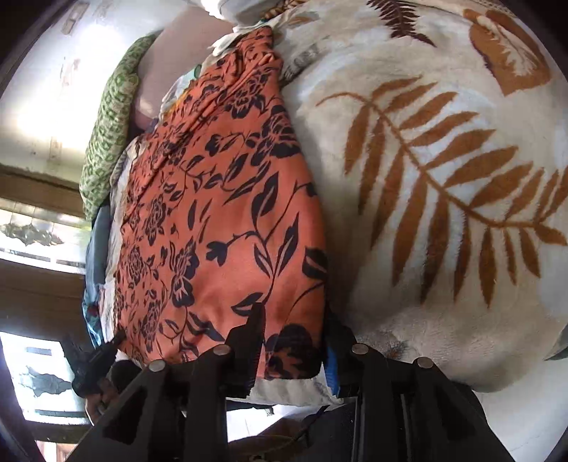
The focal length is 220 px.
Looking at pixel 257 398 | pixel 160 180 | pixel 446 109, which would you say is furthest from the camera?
pixel 160 180

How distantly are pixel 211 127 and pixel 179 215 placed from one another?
0.12 metres

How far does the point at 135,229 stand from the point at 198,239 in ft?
0.94

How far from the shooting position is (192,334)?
0.17 meters

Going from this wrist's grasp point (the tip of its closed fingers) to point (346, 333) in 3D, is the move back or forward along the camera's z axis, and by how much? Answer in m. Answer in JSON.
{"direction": "back", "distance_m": 0.040}

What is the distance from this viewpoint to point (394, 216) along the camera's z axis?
10.3cm

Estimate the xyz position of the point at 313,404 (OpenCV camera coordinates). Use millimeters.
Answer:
(19, 120, 137)

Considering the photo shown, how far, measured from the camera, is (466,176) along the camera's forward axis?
7.9 cm

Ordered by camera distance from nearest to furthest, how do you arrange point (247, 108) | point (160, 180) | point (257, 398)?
point (257, 398), point (247, 108), point (160, 180)

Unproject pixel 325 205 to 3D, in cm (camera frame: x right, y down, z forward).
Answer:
(2.1, -2.5, 12.5)

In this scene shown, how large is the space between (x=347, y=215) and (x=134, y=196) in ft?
1.61

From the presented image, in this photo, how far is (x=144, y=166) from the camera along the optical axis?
385mm

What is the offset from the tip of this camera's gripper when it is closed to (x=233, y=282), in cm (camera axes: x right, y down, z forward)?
(-4.0, -1.3, 1.7)

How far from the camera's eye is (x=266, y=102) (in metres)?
0.17

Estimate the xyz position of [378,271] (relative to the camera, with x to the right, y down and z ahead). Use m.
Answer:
(0.046, 0.012, 0.106)

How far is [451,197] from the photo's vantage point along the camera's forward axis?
83mm

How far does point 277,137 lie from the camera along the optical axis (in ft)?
0.48

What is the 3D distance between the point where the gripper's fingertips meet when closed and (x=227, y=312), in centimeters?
5.0

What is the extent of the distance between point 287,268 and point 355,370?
0.208 ft

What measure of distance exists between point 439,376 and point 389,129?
0.13 m

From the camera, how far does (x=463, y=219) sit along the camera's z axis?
0.261 ft

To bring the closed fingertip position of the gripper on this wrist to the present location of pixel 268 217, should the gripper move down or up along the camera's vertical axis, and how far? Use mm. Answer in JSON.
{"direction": "up", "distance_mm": 55}

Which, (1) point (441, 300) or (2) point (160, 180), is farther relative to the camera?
(2) point (160, 180)

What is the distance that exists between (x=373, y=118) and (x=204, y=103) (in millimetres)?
273

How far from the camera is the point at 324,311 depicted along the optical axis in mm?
102

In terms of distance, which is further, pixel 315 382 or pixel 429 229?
pixel 315 382

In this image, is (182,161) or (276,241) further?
(182,161)
